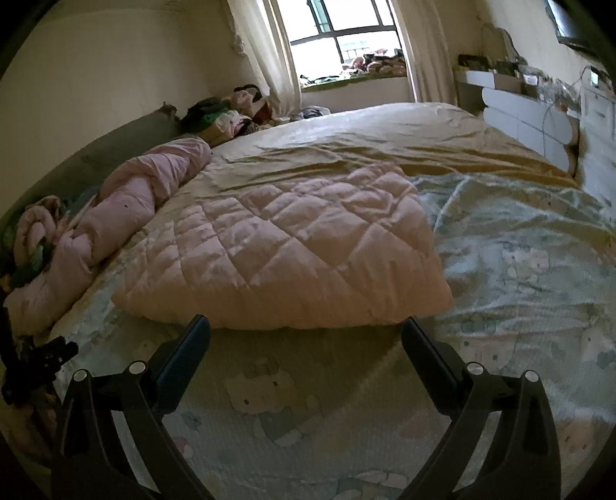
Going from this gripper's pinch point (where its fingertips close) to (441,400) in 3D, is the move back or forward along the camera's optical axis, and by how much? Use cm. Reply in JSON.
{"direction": "back", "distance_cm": 6.8}

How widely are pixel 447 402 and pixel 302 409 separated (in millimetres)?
193

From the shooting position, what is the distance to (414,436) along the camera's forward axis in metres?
0.149

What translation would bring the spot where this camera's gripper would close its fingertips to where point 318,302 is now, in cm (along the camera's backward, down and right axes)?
(-10.0, 1.2, 1.0)

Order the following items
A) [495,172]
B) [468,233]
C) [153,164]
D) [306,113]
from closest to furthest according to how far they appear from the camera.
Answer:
[468,233], [495,172], [153,164], [306,113]

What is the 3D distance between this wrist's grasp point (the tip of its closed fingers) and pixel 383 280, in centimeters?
11.4

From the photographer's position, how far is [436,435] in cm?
14.0

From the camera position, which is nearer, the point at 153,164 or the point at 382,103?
the point at 153,164

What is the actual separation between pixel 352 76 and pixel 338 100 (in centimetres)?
36.1

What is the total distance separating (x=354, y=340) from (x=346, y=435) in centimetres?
10.9

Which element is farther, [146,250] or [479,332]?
[146,250]

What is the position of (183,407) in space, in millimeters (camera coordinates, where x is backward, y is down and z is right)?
(-227, 200, -159)

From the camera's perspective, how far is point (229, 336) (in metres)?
0.303

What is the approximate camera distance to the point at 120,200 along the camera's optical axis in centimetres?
73.0

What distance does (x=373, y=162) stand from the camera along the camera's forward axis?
57.7 cm

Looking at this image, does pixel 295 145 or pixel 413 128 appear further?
pixel 295 145

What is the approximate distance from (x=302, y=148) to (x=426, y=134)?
475 millimetres

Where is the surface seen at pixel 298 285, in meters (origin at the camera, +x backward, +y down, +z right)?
(-0.234, 0.032, -0.008)

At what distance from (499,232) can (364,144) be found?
0.559 m

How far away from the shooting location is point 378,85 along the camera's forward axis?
2.030 metres

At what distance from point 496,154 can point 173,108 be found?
93.95 inches

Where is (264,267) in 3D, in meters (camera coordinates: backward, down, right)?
(-0.264, 0.016, -0.048)

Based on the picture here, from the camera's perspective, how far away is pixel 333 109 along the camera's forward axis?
231.4 cm

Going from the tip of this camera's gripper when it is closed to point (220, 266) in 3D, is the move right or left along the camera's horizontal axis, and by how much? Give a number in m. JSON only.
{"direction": "left", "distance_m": 0.111}

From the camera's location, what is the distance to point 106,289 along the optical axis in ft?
1.807

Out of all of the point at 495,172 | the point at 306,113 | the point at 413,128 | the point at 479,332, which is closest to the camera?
the point at 479,332

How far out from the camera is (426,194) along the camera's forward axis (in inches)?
15.91
